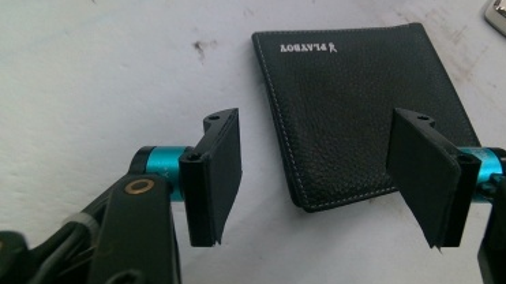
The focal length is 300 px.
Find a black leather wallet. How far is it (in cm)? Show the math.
Position in the image: (345, 74)
Opposite edges: (350, 31), (390, 191)
Size in pixels = √((390 - 350)² + (191 - 31)²) = 165 px
Actual size ≈ 9.2 cm
Depth = focal length · actual size / size in pixels = 300 · 9.2 / 165 = 16.7 cm
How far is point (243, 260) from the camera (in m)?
0.124
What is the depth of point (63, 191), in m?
0.115
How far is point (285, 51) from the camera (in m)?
0.156
